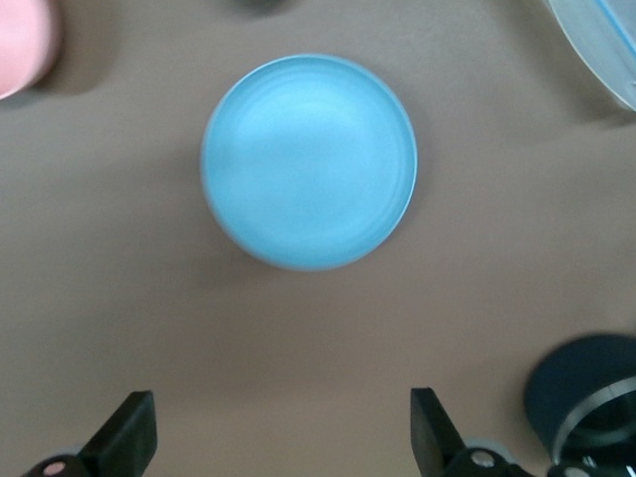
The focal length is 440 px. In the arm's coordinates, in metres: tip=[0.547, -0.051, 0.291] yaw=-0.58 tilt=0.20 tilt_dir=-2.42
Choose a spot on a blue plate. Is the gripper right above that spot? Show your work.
Blue plate: at (308, 161)
Going straight down, the gripper lands at: (314, 209)
Error right in the image ≈ -0.005 m
Error up in the image ≈ 0.048 m
Image right, in the arm's axes = (cos(yaw), sin(yaw)) = (cos(-0.58), sin(-0.58)) = (0.836, -0.548)
Image up, in the arm's axes = (-sin(yaw), cos(yaw)) = (0.548, 0.836)
Move = error right × image right + error up × image up = -0.005 × (0.836, -0.548) + 0.048 × (0.548, 0.836) = (0.022, 0.043) m
Target = tip + move = (0.547, -0.051) + (0.022, 0.043) = (0.569, -0.008) m
Distance to move = √(0.022² + 0.043²) = 0.048 m
Lined up (within 0.02 m)? 0.048 ≥ 0.02, so no
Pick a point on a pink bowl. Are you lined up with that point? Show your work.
Pink bowl: at (5, 17)
Going straight down, the gripper lands at: (314, 209)
Error right in the image ≈ -0.271 m
Error up in the image ≈ 0.179 m
Image right, in the arm's axes = (cos(yaw), sin(yaw)) = (cos(-0.58), sin(-0.58)) = (0.836, -0.548)
Image up, in the arm's axes = (-sin(yaw), cos(yaw)) = (0.548, 0.836)
Move = error right × image right + error up × image up = -0.271 × (0.836, -0.548) + 0.179 × (0.548, 0.836) = (-0.128, 0.298) m
Target = tip + move = (0.547, -0.051) + (-0.128, 0.298) = (0.419, 0.247) m
Distance to move = √((-0.128)² + 0.298²) = 0.324 m
Lined up (within 0.02 m)? 0.324 ≥ 0.02, so no
